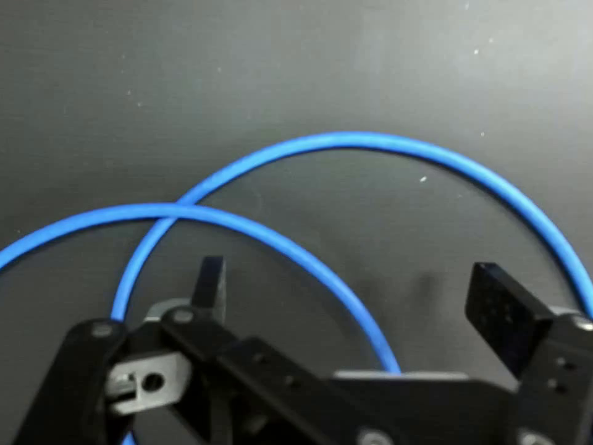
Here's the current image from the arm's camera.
lens-to-point (249, 52) distance:
18.0 cm
depth reading for point (353, 244):
18.9 cm
camera depth of point (27, 41):
17.8 cm
d(point (309, 67), point (353, 244)):
7.3 cm
estimated depth of point (480, 408):
9.0 cm
